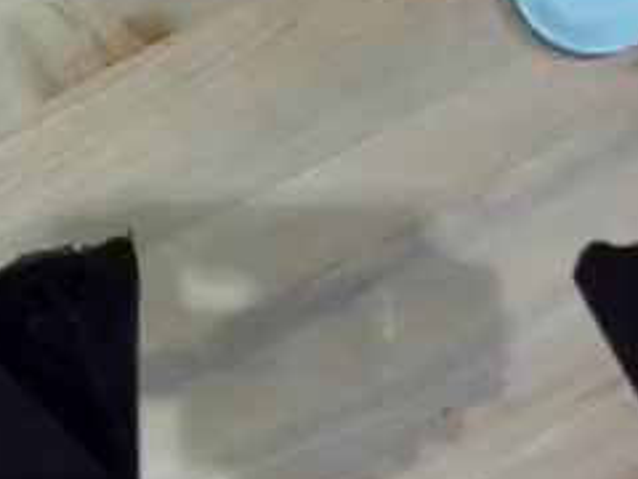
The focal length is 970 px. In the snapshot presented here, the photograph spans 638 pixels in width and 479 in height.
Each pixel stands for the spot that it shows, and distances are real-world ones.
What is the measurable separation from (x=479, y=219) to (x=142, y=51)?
18.6 cm

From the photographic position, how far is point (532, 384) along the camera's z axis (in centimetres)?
49.6

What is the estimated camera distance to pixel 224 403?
475 millimetres

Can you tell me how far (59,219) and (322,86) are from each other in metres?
0.147

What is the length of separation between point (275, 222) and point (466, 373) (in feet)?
0.383

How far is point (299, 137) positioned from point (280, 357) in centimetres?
10.9

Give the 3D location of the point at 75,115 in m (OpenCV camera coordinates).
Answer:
(-0.121, -0.062, 0.470)

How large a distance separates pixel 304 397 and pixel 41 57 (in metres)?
0.213

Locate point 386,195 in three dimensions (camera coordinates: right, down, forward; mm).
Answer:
(32, -22, 489)

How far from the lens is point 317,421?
48.1 cm

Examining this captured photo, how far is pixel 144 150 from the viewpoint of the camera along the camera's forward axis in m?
0.474

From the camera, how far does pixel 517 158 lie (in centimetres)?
49.9

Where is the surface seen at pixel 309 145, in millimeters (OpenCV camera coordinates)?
(-5, -47, 485)

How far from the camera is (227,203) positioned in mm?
479

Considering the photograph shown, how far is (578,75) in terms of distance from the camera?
0.504 meters

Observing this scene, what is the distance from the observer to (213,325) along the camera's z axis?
47.6cm

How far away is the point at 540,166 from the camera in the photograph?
19.69 inches
